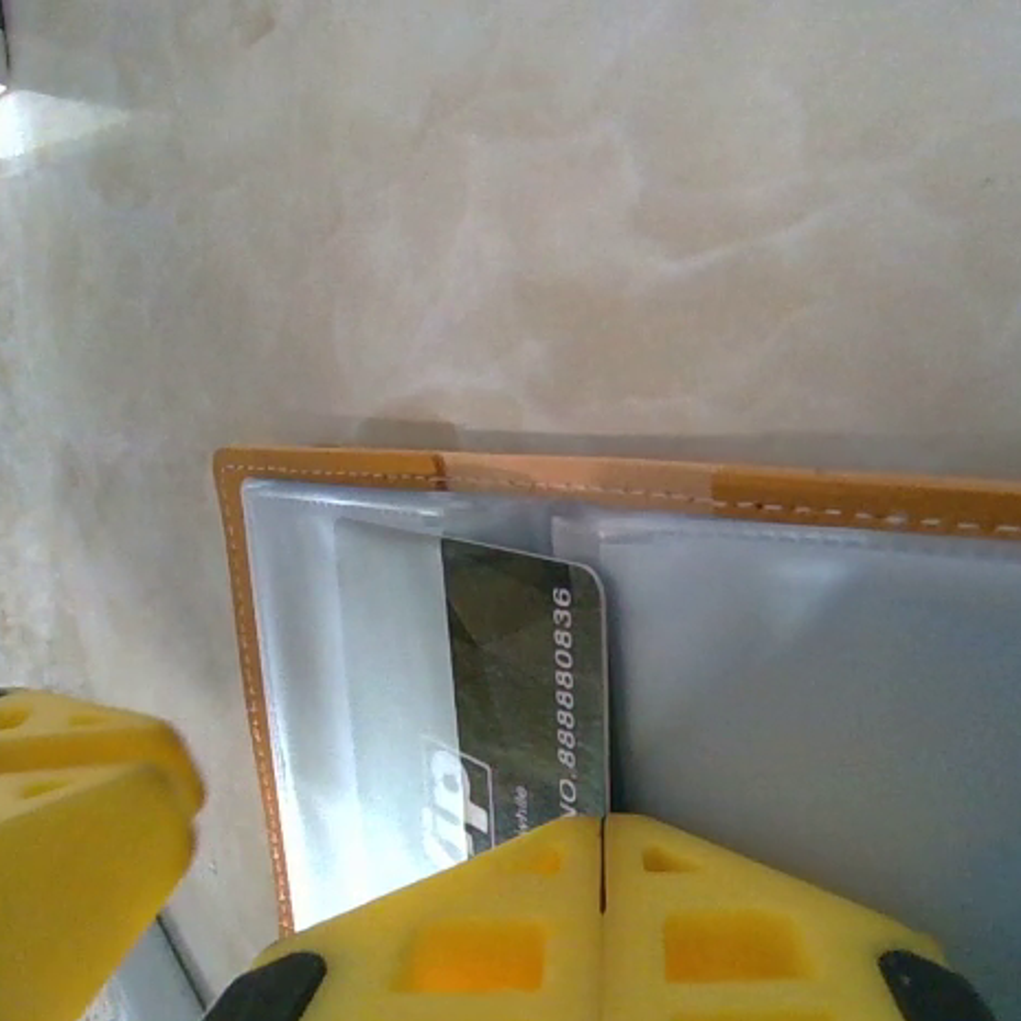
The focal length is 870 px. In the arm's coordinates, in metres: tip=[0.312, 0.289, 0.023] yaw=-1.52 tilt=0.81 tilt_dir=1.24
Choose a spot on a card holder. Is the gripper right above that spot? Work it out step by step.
Card holder: at (986, 708)
Where the gripper would land: (667, 824)
Offset right in the image ~ 0.036 m
Offset up in the image ~ 0.024 m
Image right, in the arm's axes = (cos(yaw), sin(yaw)) = (cos(-1.52), sin(-1.52)) = (0.051, -0.999)
Image up, in the arm's axes = (-sin(yaw), cos(yaw)) = (0.999, 0.051)
Move = offset right * image right + offset up * image up = 0.036 * (0.051, -0.999) + 0.024 * (0.999, 0.051) = (0.026, -0.035) m
Target = tip + move = (0.312, 0.289) + (0.026, -0.035) = (0.338, 0.254) m
Length of the move = sqrt(0.026**2 + (-0.035)**2) = 0.044 m
Lined up (within 0.02 m)? 0.044 >= 0.02, so no
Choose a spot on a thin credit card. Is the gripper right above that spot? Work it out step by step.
Thin credit card: at (523, 613)
Where the gripper would land: (667, 824)
Offset right in the image ~ -0.015 m
Offset up in the image ~ 0.024 m
Image right, in the arm's axes = (cos(yaw), sin(yaw)) = (cos(-1.52), sin(-1.52)) = (0.051, -0.999)
Image up, in the arm's axes = (-sin(yaw), cos(yaw)) = (0.999, 0.051)
Move = offset right * image right + offset up * image up = -0.015 * (0.051, -0.999) + 0.024 * (0.999, 0.051) = (0.023, 0.016) m
Target = tip + move = (0.312, 0.289) + (0.023, 0.016) = (0.335, 0.305) m
Length of the move = sqrt(0.023**2 + 0.016**2) = 0.028 m
Lined up (within 0.02 m)? 0.028 >= 0.02, so no
